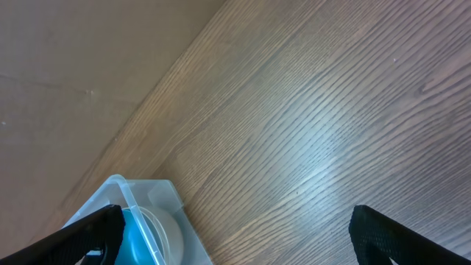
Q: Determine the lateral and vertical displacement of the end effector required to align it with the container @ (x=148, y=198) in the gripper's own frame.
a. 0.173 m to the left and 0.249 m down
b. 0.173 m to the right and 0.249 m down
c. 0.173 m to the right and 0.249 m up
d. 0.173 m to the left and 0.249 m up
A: a
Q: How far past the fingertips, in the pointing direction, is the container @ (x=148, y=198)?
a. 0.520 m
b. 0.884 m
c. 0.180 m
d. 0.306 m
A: d
